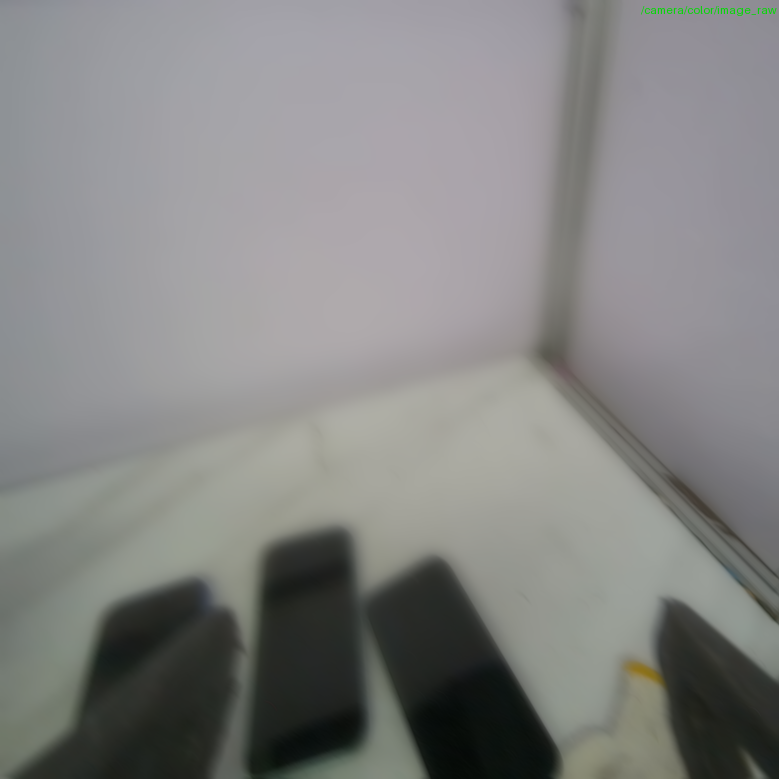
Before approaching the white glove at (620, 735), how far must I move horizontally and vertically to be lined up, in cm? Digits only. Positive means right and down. 10.4, 19.6
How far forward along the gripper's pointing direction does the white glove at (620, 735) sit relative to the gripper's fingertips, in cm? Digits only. 7.9
